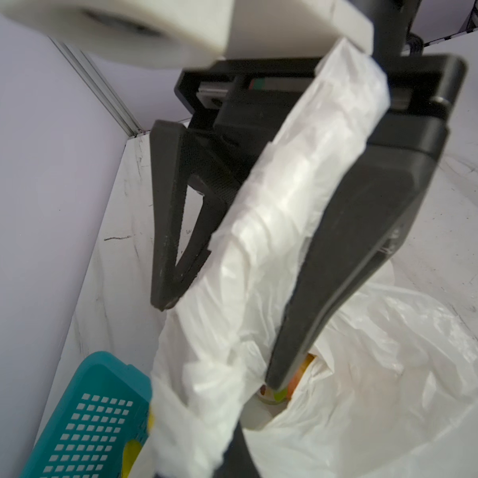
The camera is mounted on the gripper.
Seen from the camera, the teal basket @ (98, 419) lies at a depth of 0.33 m.
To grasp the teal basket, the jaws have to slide left.
